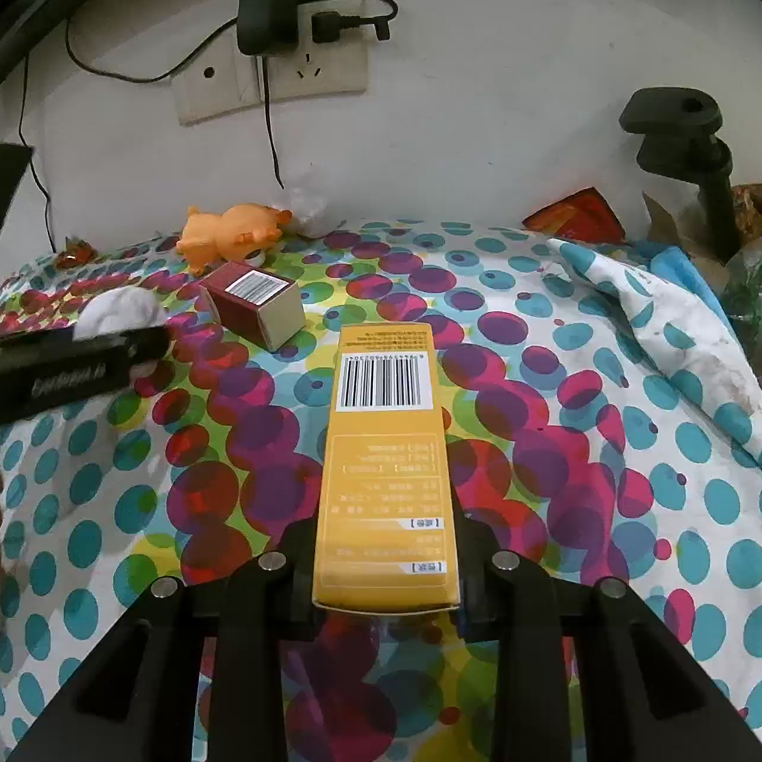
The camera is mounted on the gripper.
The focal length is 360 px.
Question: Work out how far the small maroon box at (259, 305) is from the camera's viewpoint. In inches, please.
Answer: The small maroon box at (259, 305) has a depth from the camera of 6.0 inches.

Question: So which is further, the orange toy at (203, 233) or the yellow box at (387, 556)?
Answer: When the orange toy at (203, 233) and the yellow box at (387, 556) are compared by camera distance, the farther is the orange toy.

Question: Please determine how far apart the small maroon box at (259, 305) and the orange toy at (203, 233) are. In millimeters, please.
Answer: Measured point to point, the small maroon box at (259, 305) and the orange toy at (203, 233) are 122 millimeters apart.

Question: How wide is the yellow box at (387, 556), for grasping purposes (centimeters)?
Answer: The yellow box at (387, 556) has a width of 3.1 centimeters.

